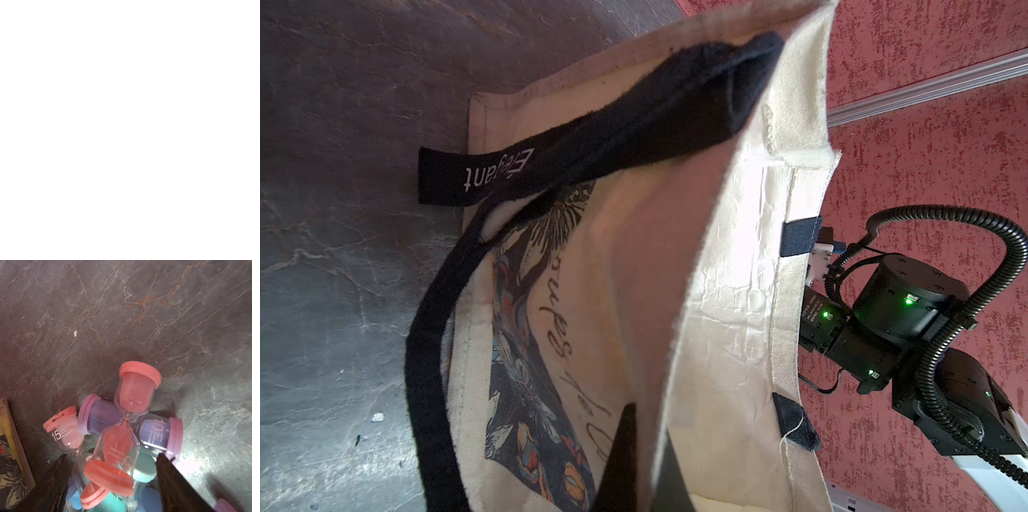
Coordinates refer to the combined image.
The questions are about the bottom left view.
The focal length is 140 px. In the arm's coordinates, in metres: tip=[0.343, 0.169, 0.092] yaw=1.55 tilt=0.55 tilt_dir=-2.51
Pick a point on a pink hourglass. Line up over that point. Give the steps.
Pink hourglass: pixel (120, 441)
Going straight down, the gripper lands at: (118, 452)
Error right in the image: about -0.001 m
Error up in the image: about 0.005 m
Image right, in the arm's axes = (cos(yaw), sin(yaw)) = (cos(1.55), sin(1.55)) = (0.021, 1.000)
Image up, in the arm's axes = (-sin(yaw), cos(yaw)) = (-1.000, 0.021)
Move = error right * image right + error up * image up = -0.001 * (0.021, 1.000) + 0.005 * (-1.000, 0.021) = (-0.005, -0.001) m
Goal = tip + move = (0.343, 0.169) + (-0.005, -0.001) = (0.338, 0.168) m
Distance to move = sqrt((-0.005)^2 + (-0.001)^2) = 0.005 m
Lined up already (within 0.02 m)? 0.005 < 0.02, so yes
